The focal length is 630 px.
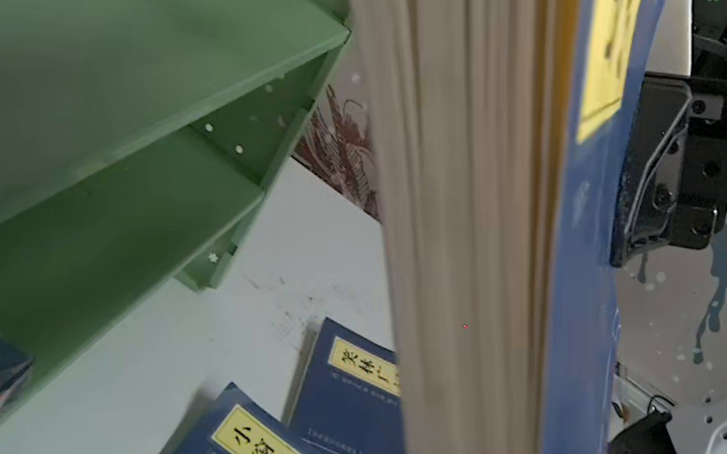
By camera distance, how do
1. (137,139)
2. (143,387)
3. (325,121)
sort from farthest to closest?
1. (325,121)
2. (143,387)
3. (137,139)

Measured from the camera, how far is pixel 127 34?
32.5 cm

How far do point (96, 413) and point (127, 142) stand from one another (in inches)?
11.49

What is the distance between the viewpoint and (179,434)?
20.29 inches

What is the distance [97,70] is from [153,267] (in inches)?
6.77

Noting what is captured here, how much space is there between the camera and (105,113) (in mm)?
274

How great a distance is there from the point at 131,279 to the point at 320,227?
0.361 m

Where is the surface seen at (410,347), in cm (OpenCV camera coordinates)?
(0.6, 1.2, 7.1)

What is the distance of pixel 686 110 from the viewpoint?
24.1 centimetres

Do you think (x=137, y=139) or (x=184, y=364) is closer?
(x=137, y=139)

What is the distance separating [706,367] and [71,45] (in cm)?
83.1

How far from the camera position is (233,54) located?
36.2 cm

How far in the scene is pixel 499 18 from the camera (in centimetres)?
5.9

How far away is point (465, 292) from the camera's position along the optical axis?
66mm

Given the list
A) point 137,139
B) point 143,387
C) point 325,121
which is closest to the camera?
point 137,139

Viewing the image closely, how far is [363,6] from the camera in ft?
0.215

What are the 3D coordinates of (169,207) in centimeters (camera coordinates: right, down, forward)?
(-13.4, -1.5, 48.7)

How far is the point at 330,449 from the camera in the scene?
1.804ft

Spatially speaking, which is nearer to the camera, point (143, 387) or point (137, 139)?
point (137, 139)

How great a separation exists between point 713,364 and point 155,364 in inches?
27.18

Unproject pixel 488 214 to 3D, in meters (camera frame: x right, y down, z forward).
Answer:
(0.013, -0.001, 0.064)

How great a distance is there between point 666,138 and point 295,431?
1.273ft
